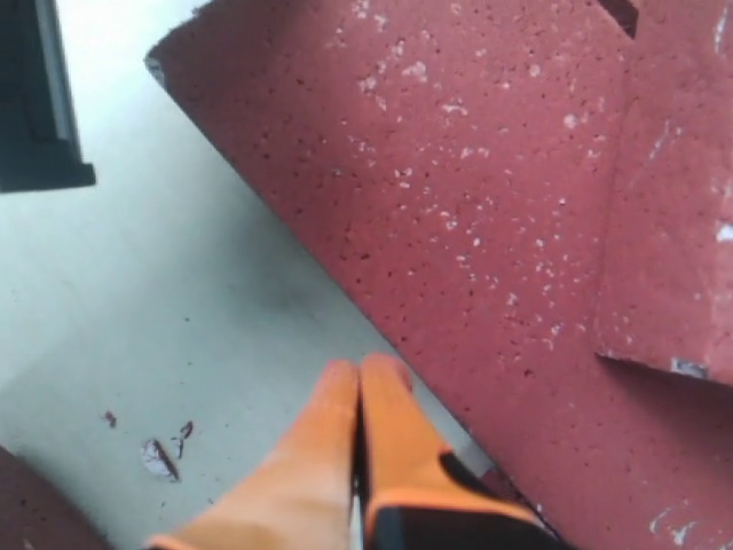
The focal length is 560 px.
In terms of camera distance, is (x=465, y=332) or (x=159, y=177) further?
(x=159, y=177)

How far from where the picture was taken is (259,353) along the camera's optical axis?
20.9 centimetres

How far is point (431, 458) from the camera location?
0.080 meters

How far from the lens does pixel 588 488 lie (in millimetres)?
162

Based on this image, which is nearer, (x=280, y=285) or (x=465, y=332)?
(x=465, y=332)

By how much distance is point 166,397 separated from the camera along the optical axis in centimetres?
20.7

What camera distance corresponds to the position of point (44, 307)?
0.682 feet

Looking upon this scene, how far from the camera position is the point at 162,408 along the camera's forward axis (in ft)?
0.676

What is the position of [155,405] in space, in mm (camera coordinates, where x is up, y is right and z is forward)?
(-56, -76, 206)

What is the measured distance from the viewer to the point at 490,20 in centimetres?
17.1

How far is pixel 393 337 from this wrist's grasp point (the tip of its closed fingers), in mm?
44

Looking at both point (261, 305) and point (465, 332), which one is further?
point (261, 305)

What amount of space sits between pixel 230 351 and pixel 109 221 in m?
0.066

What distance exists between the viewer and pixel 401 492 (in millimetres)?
71

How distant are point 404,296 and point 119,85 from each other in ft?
0.457

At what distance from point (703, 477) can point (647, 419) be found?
23 millimetres

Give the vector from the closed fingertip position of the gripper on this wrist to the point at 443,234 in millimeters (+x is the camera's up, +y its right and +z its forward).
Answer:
(37, 24, 45)

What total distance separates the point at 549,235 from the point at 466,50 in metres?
0.060

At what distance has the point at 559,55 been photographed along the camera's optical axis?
172 millimetres

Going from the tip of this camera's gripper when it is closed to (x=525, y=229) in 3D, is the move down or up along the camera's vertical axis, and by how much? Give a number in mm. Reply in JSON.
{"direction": "up", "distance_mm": 38}

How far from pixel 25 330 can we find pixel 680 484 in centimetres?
22.1

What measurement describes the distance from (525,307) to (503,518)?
10.5 cm

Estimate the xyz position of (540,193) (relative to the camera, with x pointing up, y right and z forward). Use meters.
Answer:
(0.017, 0.052, 0.168)

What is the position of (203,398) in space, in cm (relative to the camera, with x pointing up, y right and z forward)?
(-5.3, -5.9, 20.7)

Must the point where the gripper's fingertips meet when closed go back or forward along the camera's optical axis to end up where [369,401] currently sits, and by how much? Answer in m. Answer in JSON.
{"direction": "back", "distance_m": 0.024}
